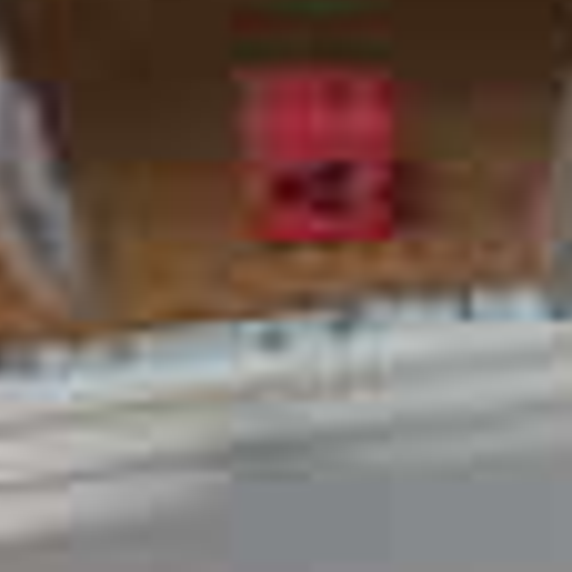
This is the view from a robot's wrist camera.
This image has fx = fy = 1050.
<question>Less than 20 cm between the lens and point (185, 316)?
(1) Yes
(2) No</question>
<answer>2</answer>
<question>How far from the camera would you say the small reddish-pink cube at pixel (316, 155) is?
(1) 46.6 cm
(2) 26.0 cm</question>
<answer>2</answer>
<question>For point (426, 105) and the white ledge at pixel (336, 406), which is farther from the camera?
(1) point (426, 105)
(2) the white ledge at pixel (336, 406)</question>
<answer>1</answer>
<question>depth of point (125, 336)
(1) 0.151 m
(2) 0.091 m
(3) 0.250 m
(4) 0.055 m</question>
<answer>3</answer>
